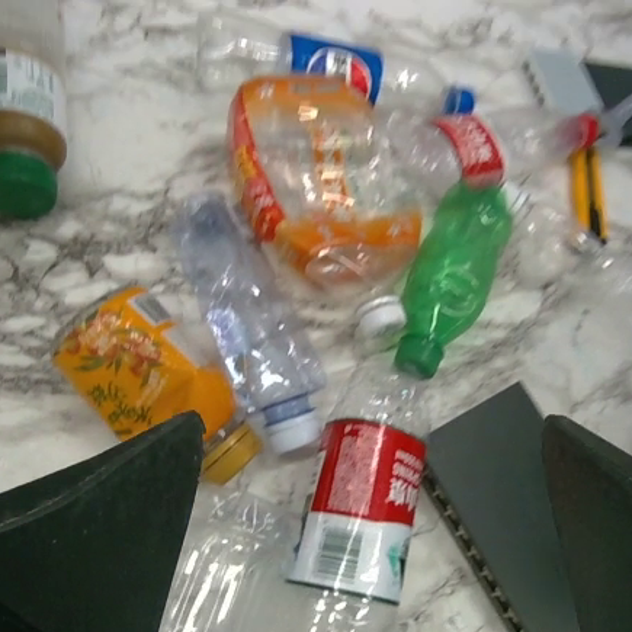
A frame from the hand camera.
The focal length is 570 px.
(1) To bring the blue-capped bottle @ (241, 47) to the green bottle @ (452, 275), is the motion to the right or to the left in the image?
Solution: right
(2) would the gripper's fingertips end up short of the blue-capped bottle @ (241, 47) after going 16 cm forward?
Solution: yes
